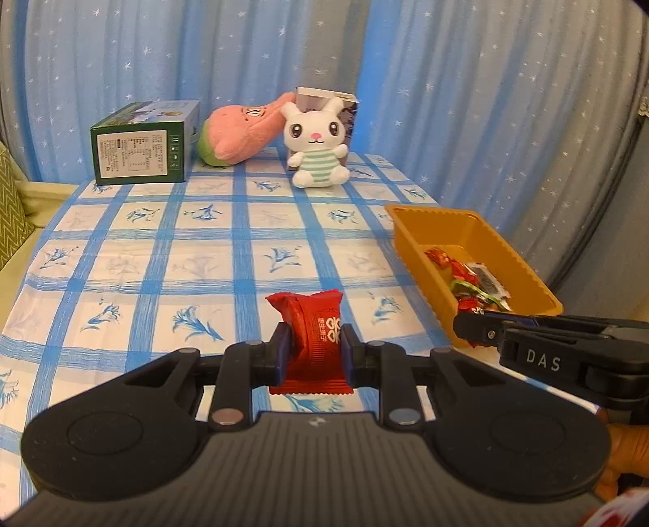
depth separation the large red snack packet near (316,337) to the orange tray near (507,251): 308 mm
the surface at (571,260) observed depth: 1005 mm
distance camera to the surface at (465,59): 690 mm
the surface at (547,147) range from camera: 840 mm
